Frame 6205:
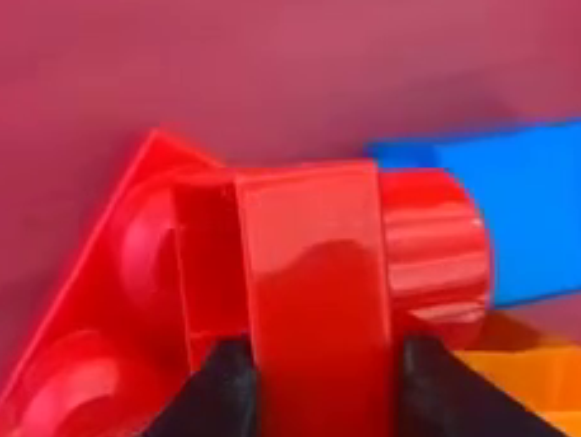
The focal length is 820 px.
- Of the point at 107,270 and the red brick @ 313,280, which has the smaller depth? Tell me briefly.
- The nearer one is the red brick @ 313,280.
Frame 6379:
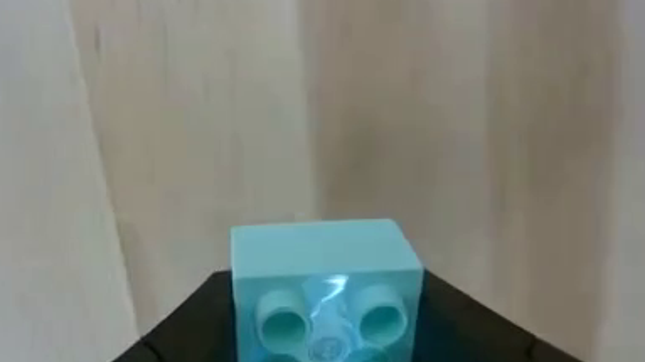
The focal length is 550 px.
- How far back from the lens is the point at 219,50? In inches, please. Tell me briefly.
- Roughly 4.5 inches from the viewpoint.
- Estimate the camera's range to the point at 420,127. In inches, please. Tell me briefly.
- I'd estimate 5.1 inches.
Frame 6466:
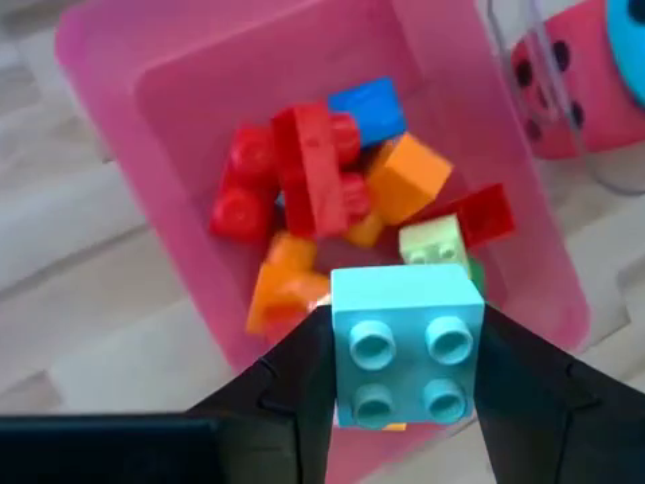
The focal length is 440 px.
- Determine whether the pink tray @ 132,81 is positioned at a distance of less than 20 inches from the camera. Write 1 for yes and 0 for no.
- 1
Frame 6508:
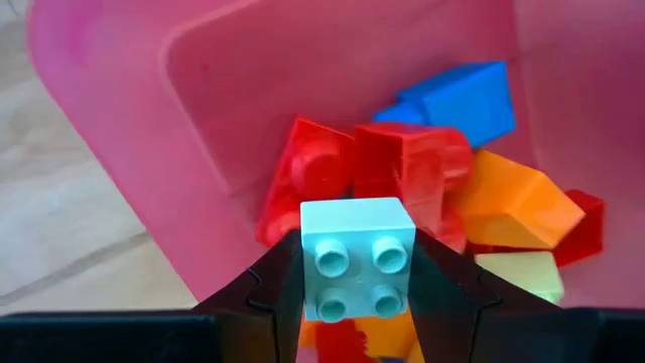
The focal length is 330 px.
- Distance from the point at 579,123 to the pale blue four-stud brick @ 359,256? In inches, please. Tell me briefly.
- Around 7.1 inches.
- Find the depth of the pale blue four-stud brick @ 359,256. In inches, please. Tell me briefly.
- The camera is 3.6 inches from the pale blue four-stud brick @ 359,256.
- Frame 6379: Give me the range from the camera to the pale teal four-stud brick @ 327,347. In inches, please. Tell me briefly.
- That's 3.6 inches.
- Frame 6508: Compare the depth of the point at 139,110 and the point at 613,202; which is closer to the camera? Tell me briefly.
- It's the point at 139,110.
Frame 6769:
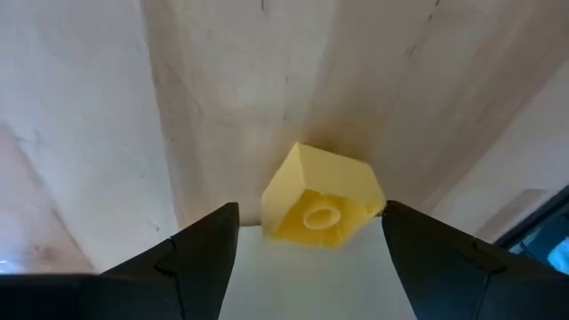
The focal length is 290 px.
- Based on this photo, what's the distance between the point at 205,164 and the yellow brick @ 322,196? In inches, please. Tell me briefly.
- The distance is about 1.8 inches.
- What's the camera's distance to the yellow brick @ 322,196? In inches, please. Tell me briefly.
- Approximately 3.8 inches.
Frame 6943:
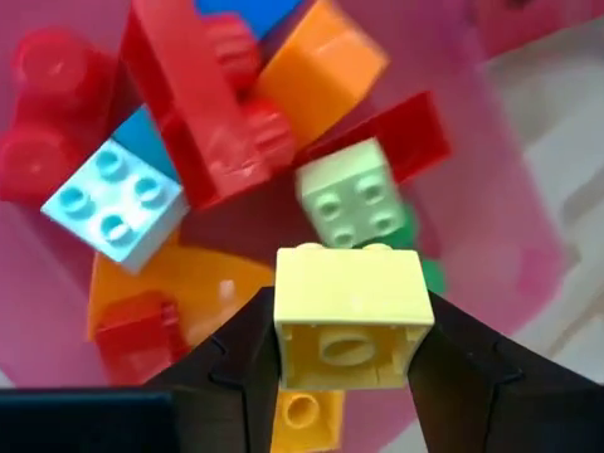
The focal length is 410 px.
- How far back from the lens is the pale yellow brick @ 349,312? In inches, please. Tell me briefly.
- That's 3.2 inches.
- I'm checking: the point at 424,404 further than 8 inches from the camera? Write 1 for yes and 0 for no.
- 0
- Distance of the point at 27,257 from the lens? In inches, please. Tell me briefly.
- Looks like 6.6 inches.
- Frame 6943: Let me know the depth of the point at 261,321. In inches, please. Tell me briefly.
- That's 3.2 inches.
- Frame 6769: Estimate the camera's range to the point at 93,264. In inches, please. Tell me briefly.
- That's 5.9 inches.
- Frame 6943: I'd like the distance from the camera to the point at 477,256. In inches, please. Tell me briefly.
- Depth: 9.5 inches.
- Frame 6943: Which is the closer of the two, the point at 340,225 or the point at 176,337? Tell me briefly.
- The point at 176,337, it seems.
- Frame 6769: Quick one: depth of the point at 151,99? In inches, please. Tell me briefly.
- Somewhere near 3.4 inches.
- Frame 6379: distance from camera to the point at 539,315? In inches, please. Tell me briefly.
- Roughly 6.1 inches from the viewpoint.
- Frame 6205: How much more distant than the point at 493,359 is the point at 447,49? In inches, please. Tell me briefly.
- It's 1.9 inches farther away.
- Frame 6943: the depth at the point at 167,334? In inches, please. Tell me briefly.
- I'd estimate 5.0 inches.
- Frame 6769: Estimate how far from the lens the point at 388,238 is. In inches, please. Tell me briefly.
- Looks like 4.0 inches.
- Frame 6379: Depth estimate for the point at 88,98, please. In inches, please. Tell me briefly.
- 4.3 inches or so.
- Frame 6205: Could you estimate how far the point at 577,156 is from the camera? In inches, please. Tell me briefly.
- The camera is 5.9 inches from the point at 577,156.
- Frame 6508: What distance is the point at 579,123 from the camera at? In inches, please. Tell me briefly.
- 7.4 inches from the camera.
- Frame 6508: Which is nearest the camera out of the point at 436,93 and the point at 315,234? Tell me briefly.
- The point at 315,234 is closer.
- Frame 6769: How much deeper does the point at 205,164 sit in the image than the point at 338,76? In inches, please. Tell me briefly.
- Around 0.8 inches deeper.
